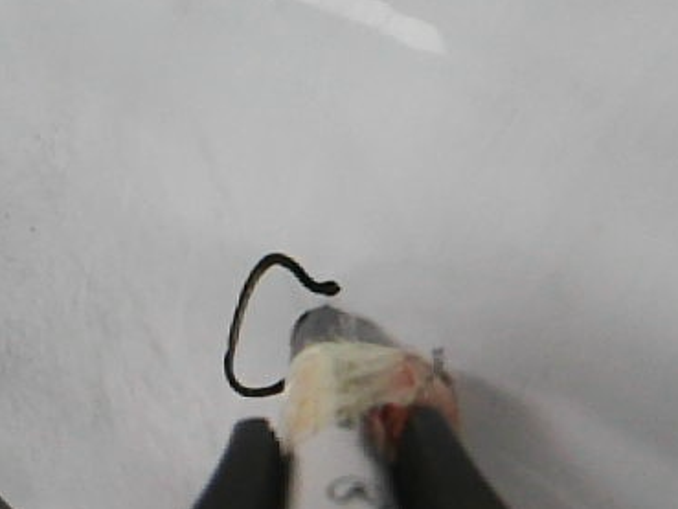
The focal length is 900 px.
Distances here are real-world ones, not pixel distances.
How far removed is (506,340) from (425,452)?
0.094 metres

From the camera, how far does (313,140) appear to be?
0.688ft

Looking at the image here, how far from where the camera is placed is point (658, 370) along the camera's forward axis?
17.1 cm

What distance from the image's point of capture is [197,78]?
0.749ft

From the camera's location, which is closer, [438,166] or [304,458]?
[304,458]

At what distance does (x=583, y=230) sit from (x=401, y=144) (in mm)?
44

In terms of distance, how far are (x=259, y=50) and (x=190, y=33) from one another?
0.078 feet

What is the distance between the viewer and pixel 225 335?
0.236 meters

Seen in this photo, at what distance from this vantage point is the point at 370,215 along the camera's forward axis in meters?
0.203

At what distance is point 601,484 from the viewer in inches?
7.13

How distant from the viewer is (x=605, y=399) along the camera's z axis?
178 mm

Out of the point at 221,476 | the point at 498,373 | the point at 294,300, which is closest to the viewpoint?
the point at 221,476

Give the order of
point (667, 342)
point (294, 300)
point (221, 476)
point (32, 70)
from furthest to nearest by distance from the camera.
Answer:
point (32, 70), point (294, 300), point (667, 342), point (221, 476)

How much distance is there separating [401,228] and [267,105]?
0.047 m

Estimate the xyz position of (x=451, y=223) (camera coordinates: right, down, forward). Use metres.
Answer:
(0.024, -0.007, 0.192)

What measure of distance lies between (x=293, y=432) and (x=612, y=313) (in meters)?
0.090

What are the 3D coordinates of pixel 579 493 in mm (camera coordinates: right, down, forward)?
(49, 48, 184)

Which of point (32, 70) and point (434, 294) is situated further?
point (32, 70)

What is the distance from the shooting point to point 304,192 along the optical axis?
0.213 meters

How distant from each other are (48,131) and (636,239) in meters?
0.175

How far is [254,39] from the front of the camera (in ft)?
0.708

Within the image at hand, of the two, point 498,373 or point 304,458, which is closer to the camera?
point 304,458

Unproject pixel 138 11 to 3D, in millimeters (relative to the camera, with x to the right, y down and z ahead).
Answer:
(-53, -64, 238)
